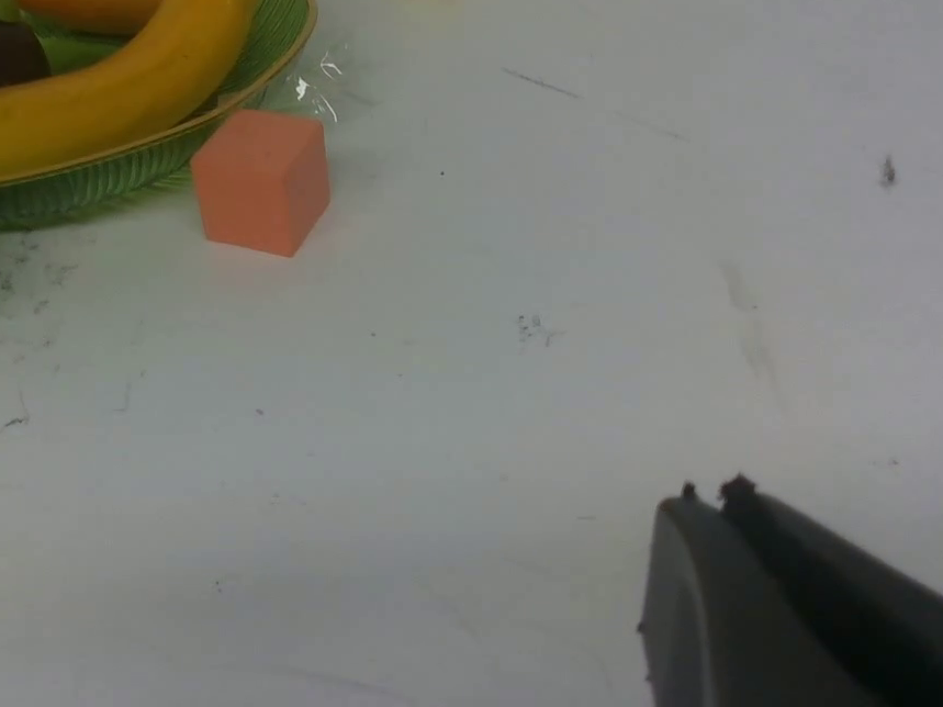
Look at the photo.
Operator: Test: the orange foam cube near 259,170 width greater than 3 cm?
Robot: yes
Operator: Tell me the distance from the camera to the orange foam cube near 259,170. [centimetres] Reply in plain English.
Robot: Close to 33.1 cm.
